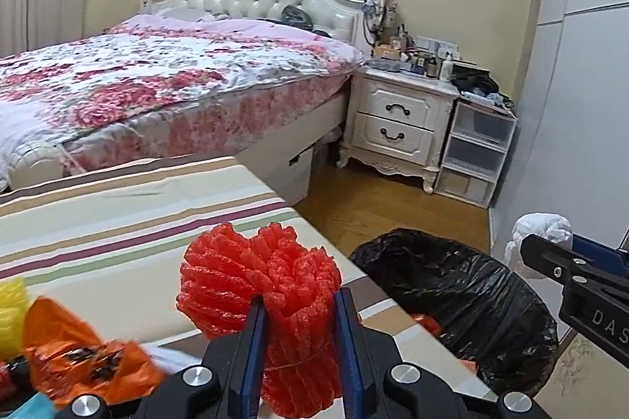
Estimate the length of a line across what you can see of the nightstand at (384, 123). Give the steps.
Physical span: about 52.0 cm
Edges: (347, 114), (446, 140)
Span in the image = sqrt((446 - 347)^2 + (140 - 114)^2) = 102 px
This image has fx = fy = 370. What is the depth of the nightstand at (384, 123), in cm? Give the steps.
Depth = focal length * physical span / span in the image = 370 * 52.0 / 102 = 188.6 cm
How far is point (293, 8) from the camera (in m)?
2.012
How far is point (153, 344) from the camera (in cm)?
21.9
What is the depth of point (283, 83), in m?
1.174
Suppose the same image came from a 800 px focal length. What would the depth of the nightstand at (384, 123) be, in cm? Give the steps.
Depth = focal length * physical span / span in the image = 800 * 52.0 / 102 = 407.8 cm
